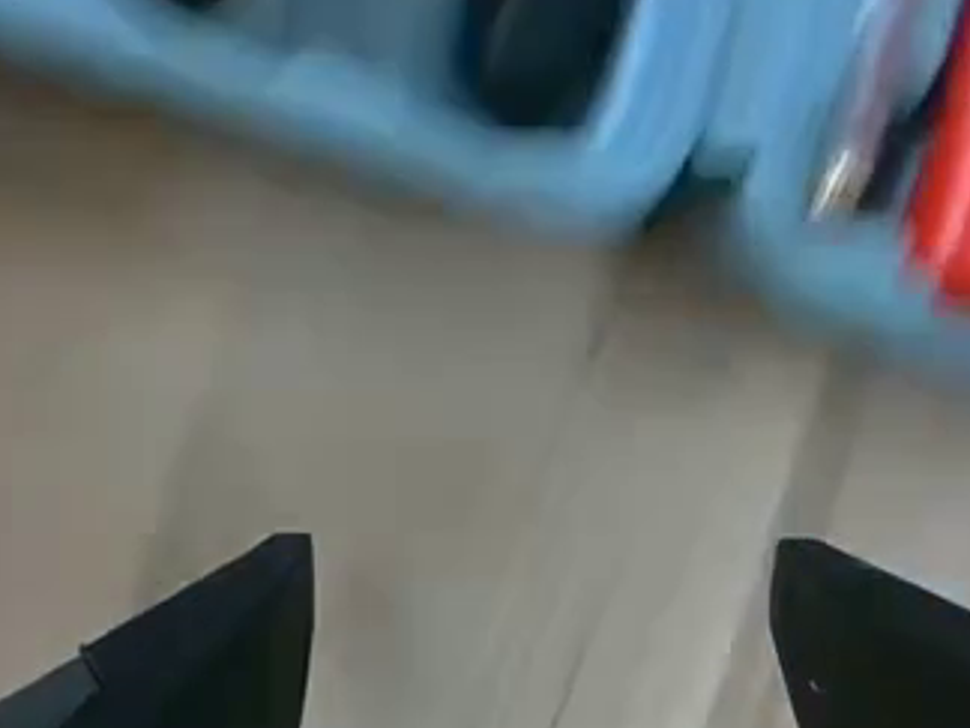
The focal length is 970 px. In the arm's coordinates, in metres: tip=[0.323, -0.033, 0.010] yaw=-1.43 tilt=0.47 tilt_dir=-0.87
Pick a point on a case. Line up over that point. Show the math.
Case: pixel (687, 70)
Where the gripper would land: (466, 540)
Error right in the picture ≈ 0.016 m
Error up in the picture ≈ 0.056 m
Picture right, in the arm's axes = (cos(yaw), sin(yaw)) = (cos(-1.43), sin(-1.43)) = (0.140, -0.990)
Picture up, in the arm's axes = (-sin(yaw), cos(yaw)) = (0.990, 0.140)
Move = error right × picture right + error up × picture up = 0.016 × (0.140, -0.990) + 0.056 × (0.990, 0.140) = (0.058, -0.008) m
Target = tip + move = (0.323, -0.033) + (0.058, -0.008) = (0.381, -0.041) m
Distance to move = √(0.058² + (-0.008)²) = 0.059 m
Lined up already (within 0.02 m)? 0.059 ≥ 0.02, so no
